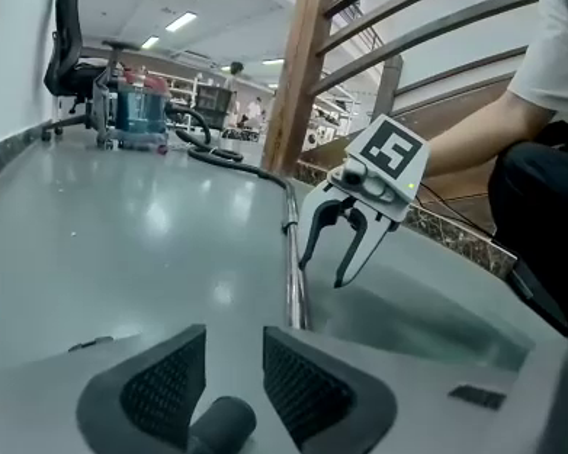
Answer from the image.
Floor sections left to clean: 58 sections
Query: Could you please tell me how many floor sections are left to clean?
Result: There are 58 sections left to clean.
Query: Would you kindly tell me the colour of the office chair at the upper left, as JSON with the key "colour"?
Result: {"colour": "black"}
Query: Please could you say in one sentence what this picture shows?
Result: It shows a gripper's view of a smooth indoor floor, with a metal tube and hose lying across it and another marked gripper close to the tube.
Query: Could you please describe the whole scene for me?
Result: The camera looks low across a shiny floor in a large indoor space, with dark gripper jaws at the bottom edge. A person on the right is beside a wooden railing, and a second gripper with a black-and-white marker is near a metal tube joined to a dark hose. In the background there are an office chair, a machine with a hose, shelving and other people under ceiling lights.
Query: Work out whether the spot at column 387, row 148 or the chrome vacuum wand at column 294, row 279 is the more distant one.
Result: the chrome vacuum wand at column 294, row 279
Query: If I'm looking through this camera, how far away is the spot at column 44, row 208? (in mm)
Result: 294mm
